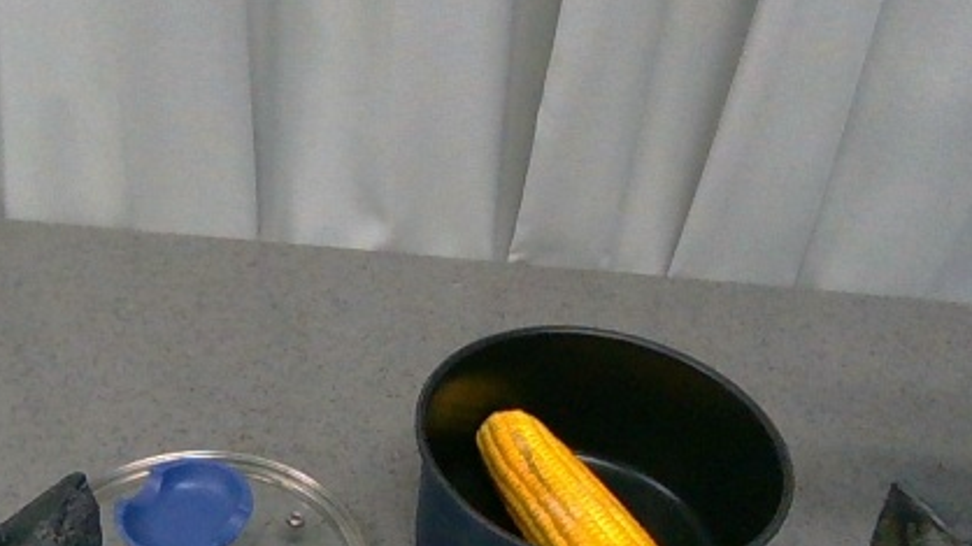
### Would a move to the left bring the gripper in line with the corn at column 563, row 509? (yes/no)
no

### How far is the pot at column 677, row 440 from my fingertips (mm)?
I estimate 416 mm.

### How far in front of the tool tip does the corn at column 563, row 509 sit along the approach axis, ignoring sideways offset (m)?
About 0.247 m.

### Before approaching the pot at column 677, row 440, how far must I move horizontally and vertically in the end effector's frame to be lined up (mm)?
Move the gripper 141 mm right and 225 mm down.

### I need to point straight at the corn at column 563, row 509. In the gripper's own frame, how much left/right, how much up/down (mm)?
Shift 67 mm right and 210 mm down.

